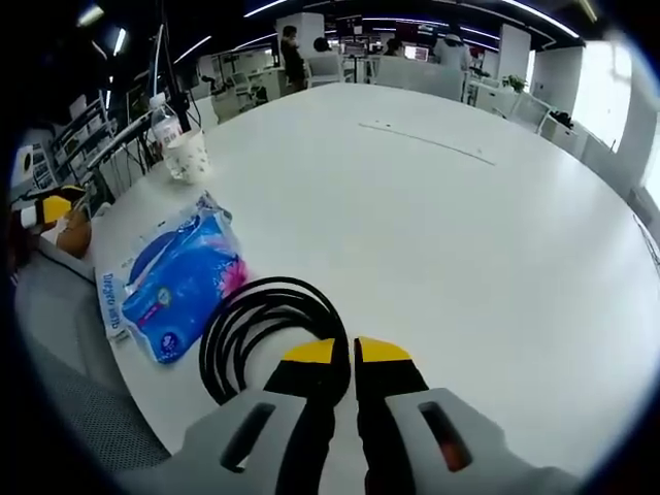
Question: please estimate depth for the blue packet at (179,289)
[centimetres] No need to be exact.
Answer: ~15 cm

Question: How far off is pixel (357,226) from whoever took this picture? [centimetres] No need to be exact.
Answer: ~22 cm

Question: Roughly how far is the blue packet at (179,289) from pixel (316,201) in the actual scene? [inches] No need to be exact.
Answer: ~7 in

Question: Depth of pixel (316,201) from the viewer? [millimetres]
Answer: ~249 mm

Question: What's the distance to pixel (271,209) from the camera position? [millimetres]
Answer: ~244 mm

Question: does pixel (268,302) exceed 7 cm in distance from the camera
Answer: Yes

